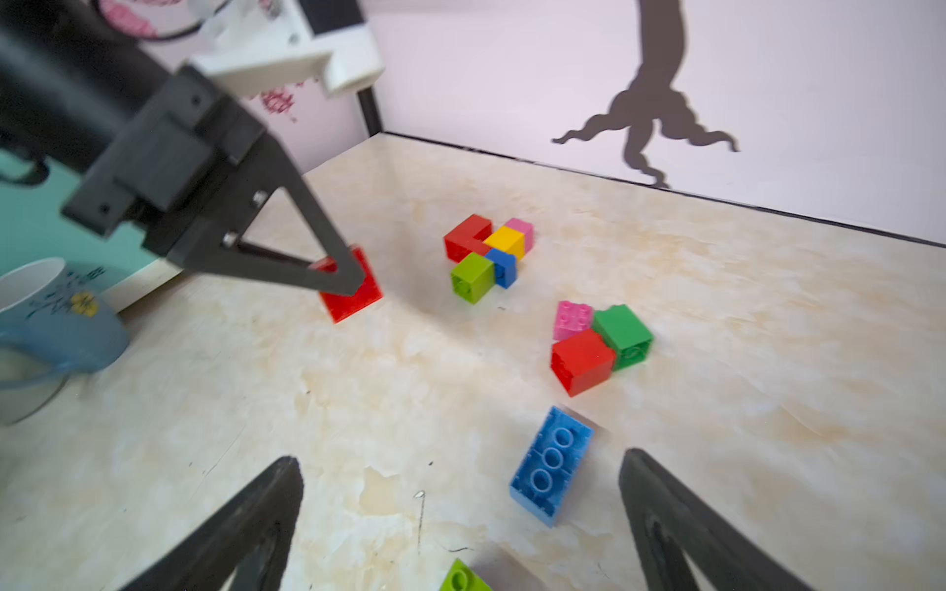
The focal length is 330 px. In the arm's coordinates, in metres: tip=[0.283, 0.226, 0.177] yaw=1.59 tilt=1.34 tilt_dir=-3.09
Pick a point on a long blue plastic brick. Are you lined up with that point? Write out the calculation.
Long blue plastic brick: at (553, 466)
Where the gripper would land, going straight down: below the image
Error right in the image ~ 0.044 m
Error up in the image ~ 0.061 m
Image right, in the arm's axes = (cos(yaw), sin(yaw)) = (cos(1.59), sin(1.59)) = (-0.019, 1.000)
Image up, in the arm's axes = (-sin(yaw), cos(yaw)) = (-1.000, -0.019)
Move = error right * image right + error up * image up = 0.044 * (-0.019, 1.000) + 0.061 * (-1.000, -0.019) = (-0.062, 0.043) m
Target = tip + move = (0.283, 0.226) + (-0.062, 0.043) = (0.221, 0.269) m
Distance to move = sqrt((-0.062)**2 + 0.043**2) = 0.075 m
Lined up (within 0.02 m)? 0.075 >= 0.02, so no
